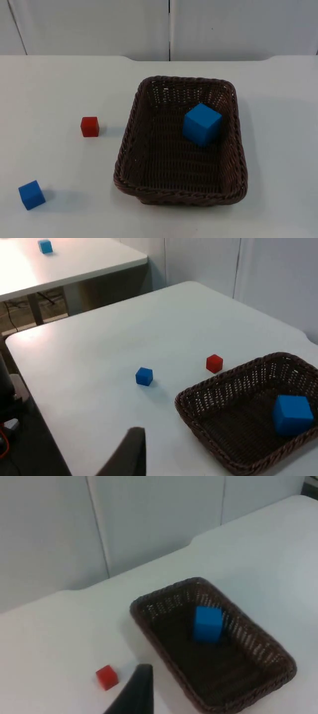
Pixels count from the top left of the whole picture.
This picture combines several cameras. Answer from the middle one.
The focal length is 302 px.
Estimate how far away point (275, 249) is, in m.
0.81
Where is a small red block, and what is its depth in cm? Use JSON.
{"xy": [214, 363], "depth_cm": 69.3}
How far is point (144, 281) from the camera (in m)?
1.49
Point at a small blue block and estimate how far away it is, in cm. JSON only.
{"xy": [143, 376], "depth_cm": 66.6}
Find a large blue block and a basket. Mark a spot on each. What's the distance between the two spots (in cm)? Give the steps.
Large blue block: at (292, 414), depth: about 51.3 cm
Basket: at (243, 422), depth: about 57.4 cm
Difference across the image: about 6.9 cm
Depth difference = 57.4 - 51.3 = 6.1 cm
Straight-line distance = sqrt(difference across the image^2 + depth difference^2) = sqrt(6.9^2 + 6.1^2) = 9.2 cm
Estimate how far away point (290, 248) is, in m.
0.78
